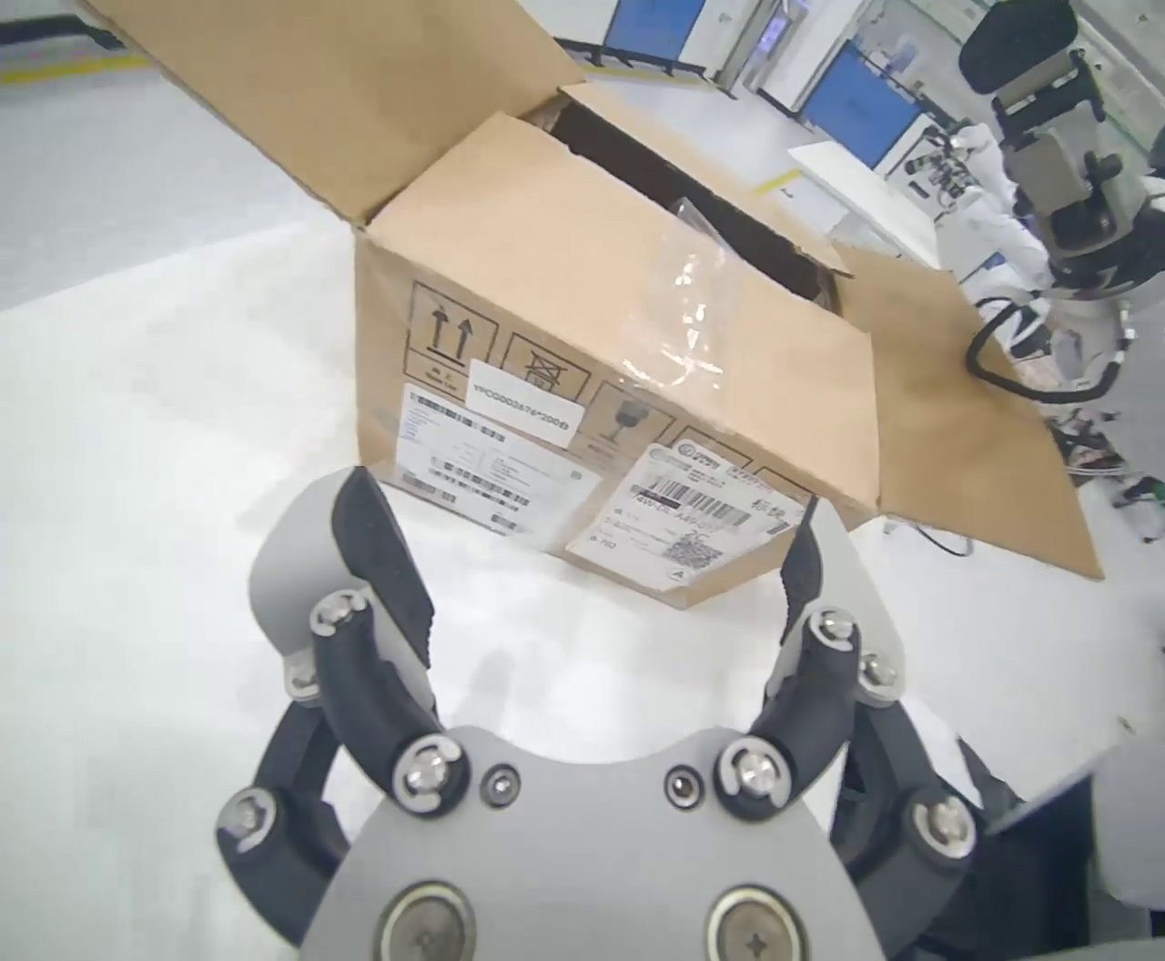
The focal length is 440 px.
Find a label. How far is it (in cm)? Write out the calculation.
Pixel: (499, 395)
Edge pixels: (469, 382), (577, 428)
Size in pixels = √((577 - 469)² + (428 - 382)²) = 117 px
Actual size ≈ 5.0 cm
Distance = focal length · actual size / size in pixels = 440 · 5.0 / 117 = 18.8 cm
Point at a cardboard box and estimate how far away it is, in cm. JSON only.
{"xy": [503, 195], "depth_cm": 17.9}
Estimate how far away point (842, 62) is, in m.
4.17
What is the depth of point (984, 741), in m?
1.25
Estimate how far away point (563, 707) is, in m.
0.25
